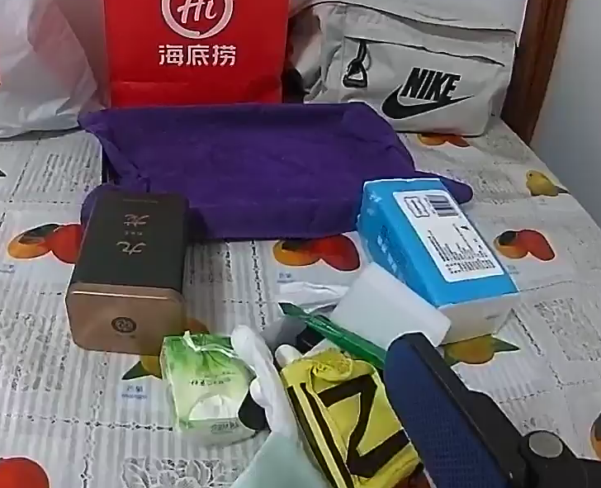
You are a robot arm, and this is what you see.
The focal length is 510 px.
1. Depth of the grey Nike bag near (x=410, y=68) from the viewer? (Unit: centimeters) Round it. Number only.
65
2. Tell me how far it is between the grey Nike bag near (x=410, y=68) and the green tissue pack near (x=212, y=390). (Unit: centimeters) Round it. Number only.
51
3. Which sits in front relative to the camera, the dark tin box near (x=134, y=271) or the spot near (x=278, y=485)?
spot near (x=278, y=485)
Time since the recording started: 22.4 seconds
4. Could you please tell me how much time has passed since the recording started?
22.4 seconds
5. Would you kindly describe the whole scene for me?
A table with a fruit-patterned covering holds a dark tin with a bronze-coloured base, a green and white packet, a blue and white box, a white block and a yellow item with black stripes. Behind them is a purple cloth-like item with raised edges. At the back are a white plastic bag, a red bag with white lettering and a light grey Nike bag.
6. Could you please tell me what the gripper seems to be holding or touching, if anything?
Its dark blue padded finger is right beside a yellow item with black stripes, but it isn't clear whether it is gripping it.
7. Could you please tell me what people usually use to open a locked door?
A key
